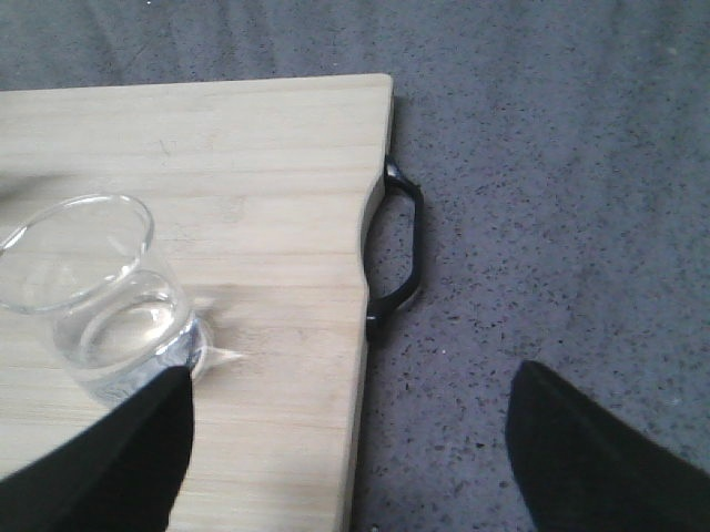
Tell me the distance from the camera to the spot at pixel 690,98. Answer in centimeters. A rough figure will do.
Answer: 32 cm
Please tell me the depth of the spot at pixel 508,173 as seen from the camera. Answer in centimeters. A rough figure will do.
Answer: 29 cm
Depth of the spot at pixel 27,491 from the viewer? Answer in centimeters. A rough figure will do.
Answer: 7 cm
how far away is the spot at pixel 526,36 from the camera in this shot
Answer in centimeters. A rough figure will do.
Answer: 40 cm
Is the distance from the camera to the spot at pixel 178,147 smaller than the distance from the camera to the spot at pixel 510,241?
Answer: no
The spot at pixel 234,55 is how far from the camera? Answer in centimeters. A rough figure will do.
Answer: 43 cm
